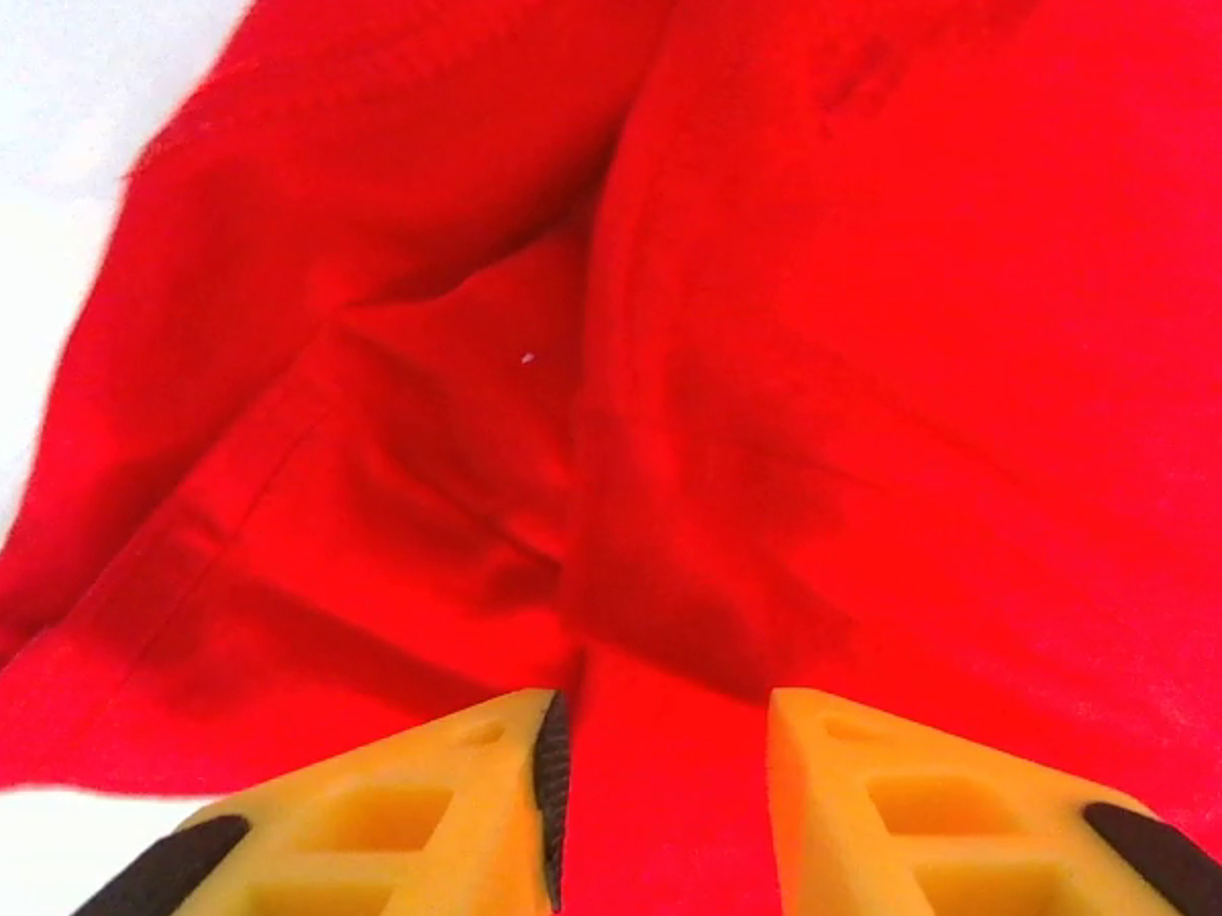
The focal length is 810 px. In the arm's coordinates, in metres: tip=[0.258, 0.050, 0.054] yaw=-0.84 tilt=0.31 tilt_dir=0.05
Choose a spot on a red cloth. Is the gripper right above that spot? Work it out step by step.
Red cloth: pixel (898, 406)
Going straight down, the gripper lands at: (629, 631)
Error right in the picture ≈ 0.041 m
Error up in the picture ≈ 0.031 m
Picture right, in the arm's axes = (cos(yaw), sin(yaw)) = (cos(-0.84), sin(-0.84)) = (0.667, -0.745)
Picture up, in the arm's axes = (-sin(yaw), cos(yaw)) = (0.745, 0.667)
Move = error right × picture right + error up × picture up = 0.041 × (0.667, -0.745) + 0.031 × (0.745, 0.667) = (0.050, -0.010) m
Target = tip + move = (0.258, 0.050) + (0.050, -0.010) = (0.308, 0.040) m
Distance to move = √(0.050² + (-0.010)²) = 0.051 m
Lined up (within 0.02 m)? 0.051 ≥ 0.02, so no
